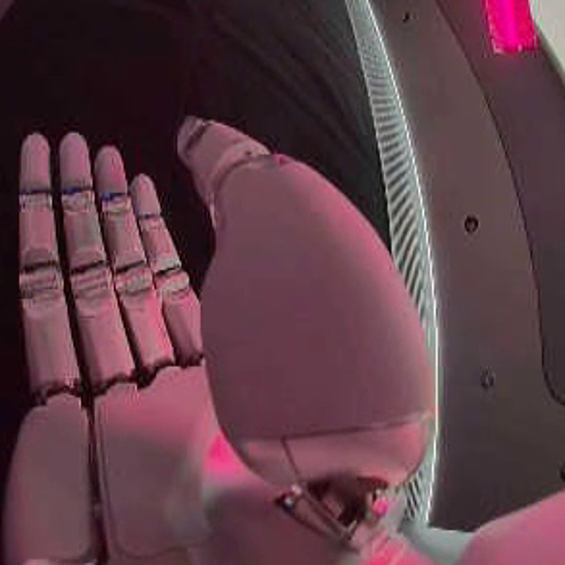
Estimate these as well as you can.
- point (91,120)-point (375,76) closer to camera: point (91,120)
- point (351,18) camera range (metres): 1.58
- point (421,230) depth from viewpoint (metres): 1.27
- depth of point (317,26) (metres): 1.13
